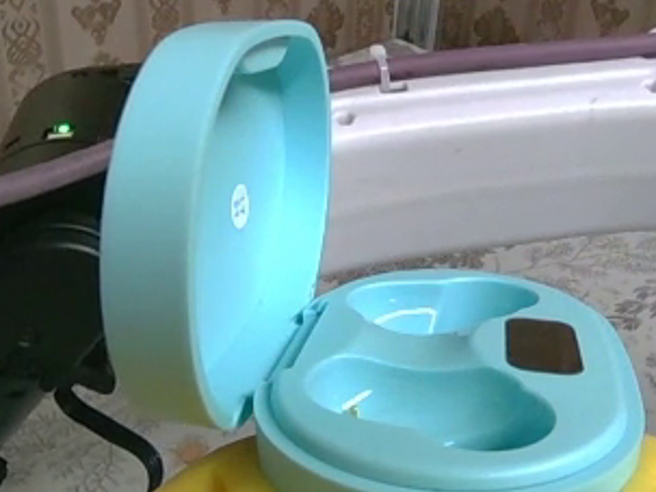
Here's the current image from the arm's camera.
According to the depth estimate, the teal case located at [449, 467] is 0.072 m from the camera.
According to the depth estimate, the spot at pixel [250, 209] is 0.107 m from the camera.
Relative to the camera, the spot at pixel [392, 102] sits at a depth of 0.244 m.
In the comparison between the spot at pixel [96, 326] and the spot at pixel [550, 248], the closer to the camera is the spot at pixel [96, 326].
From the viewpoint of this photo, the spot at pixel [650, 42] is 0.254 m away.
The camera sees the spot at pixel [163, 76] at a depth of 0.074 m.
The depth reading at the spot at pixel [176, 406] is 0.078 m.
